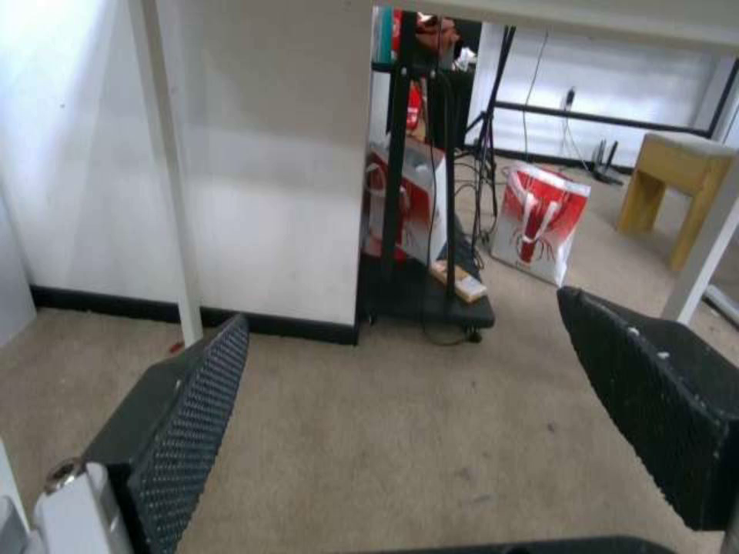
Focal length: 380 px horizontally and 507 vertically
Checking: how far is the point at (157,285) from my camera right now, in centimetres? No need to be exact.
The point at (157,285) sits about 102 centimetres away.

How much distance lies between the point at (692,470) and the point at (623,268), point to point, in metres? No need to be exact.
Looks like 1.97 metres.

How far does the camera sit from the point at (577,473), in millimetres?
It's roughly 844 millimetres from the lens.

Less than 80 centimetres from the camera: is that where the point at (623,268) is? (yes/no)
no

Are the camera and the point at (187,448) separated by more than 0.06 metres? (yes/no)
yes

